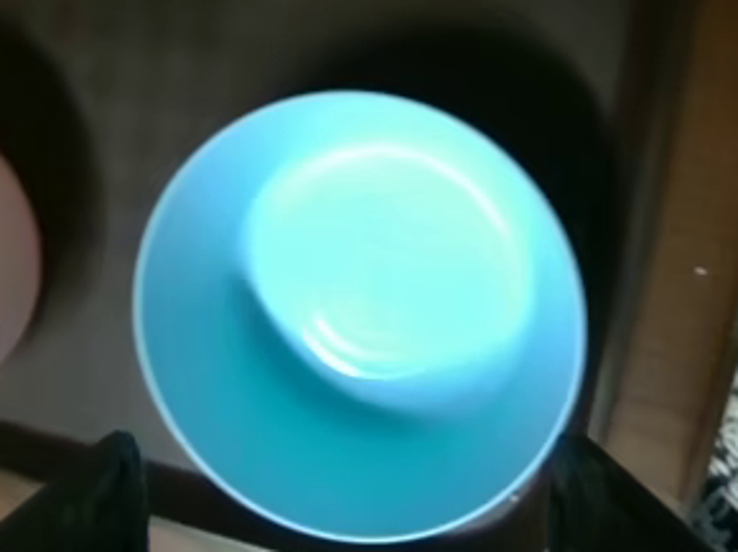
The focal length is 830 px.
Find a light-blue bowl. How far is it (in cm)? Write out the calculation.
Pixel: (370, 454)
Endpoints: (361, 92), (361, 540)
Size in the image = 540 - 92 = 448 px
Physical size ≈ 12.0 cm
Distance from the camera = focal length * physical size / size in the image = 830 * 12.0 / 448 = 22.2 cm
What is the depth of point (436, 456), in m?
0.239
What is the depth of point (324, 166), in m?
0.244
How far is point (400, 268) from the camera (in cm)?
24.9
